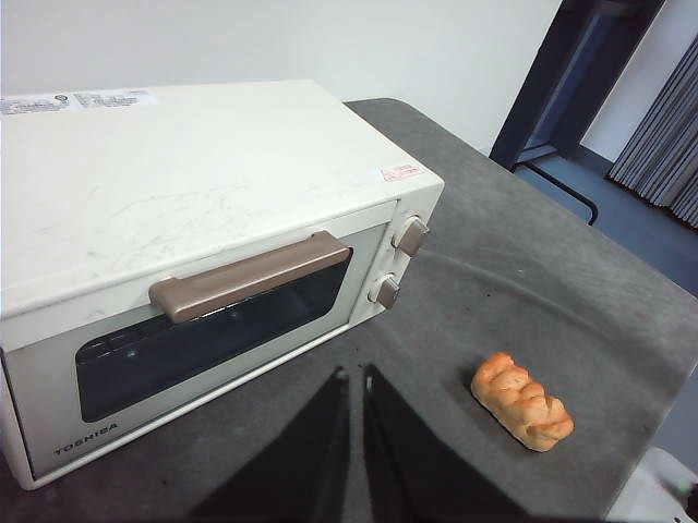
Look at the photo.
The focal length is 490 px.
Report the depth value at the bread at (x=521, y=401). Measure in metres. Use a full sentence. The camera sees the bread at (x=521, y=401) at a depth of 0.499 metres.
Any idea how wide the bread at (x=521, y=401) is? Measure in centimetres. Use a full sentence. The bread at (x=521, y=401) has a width of 5.7 centimetres.
